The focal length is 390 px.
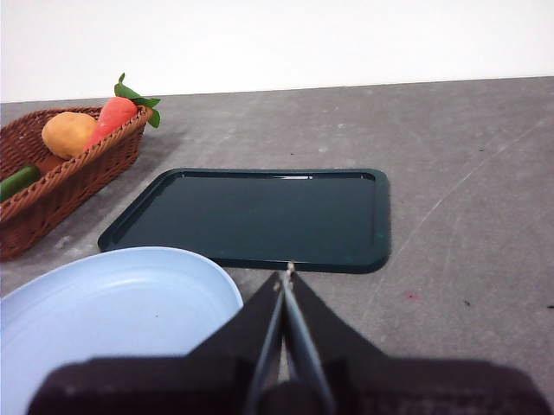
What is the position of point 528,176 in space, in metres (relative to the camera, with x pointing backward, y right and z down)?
(-0.398, 0.248, -0.030)

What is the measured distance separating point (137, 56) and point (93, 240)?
516mm

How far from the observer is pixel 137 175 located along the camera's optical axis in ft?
1.651

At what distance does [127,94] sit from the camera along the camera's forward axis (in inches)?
21.02

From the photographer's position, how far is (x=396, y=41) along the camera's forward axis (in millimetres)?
661

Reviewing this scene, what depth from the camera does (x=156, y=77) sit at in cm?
78.7

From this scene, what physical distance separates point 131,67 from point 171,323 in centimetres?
66.1

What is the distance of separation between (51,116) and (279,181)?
1.189ft

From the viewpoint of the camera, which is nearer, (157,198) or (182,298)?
(182,298)

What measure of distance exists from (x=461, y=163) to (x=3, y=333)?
0.450m

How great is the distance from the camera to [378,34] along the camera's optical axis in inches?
25.94

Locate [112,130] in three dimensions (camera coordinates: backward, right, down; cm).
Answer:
(-49.0, -21.3, -9.4)

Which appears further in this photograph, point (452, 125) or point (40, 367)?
point (452, 125)

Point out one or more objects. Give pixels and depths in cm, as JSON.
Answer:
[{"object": "dark tray", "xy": [260, 217], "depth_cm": 38.5}]

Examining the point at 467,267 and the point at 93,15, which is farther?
the point at 93,15

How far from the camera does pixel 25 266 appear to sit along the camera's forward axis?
0.362 metres

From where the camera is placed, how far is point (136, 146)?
1.723 ft

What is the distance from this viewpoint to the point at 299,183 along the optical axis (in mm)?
435
